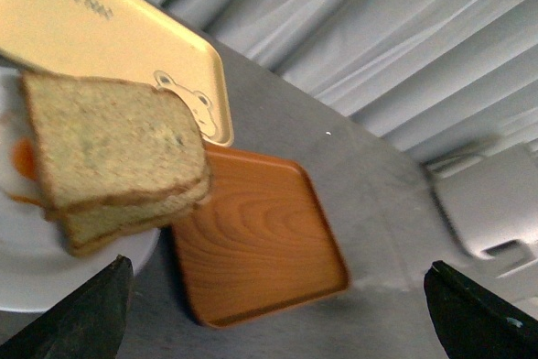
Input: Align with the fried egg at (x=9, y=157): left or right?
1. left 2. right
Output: 1. left
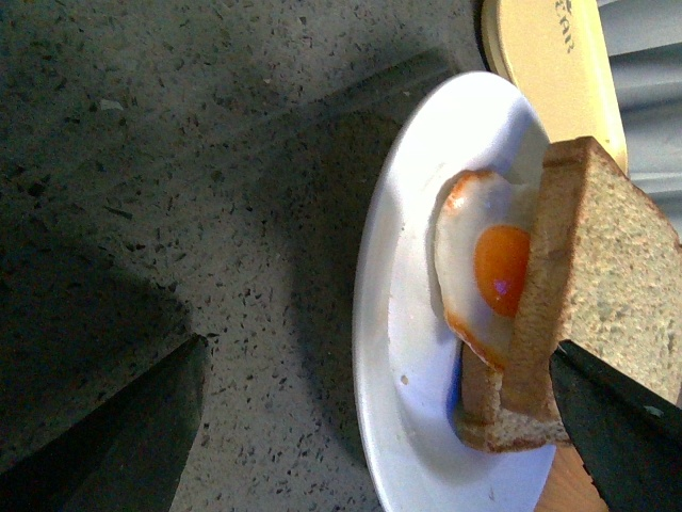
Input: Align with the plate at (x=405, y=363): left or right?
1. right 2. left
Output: 1. right
